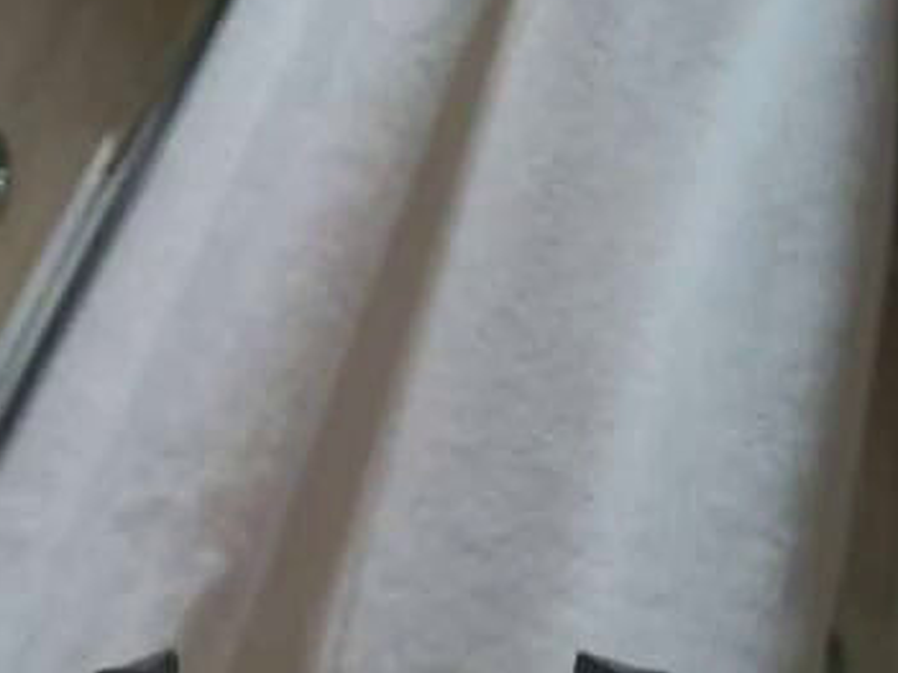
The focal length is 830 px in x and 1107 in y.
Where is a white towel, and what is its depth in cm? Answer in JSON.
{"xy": [456, 377], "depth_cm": 33.6}
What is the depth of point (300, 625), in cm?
30.4
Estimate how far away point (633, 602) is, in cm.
28.9
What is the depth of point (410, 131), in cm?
33.8
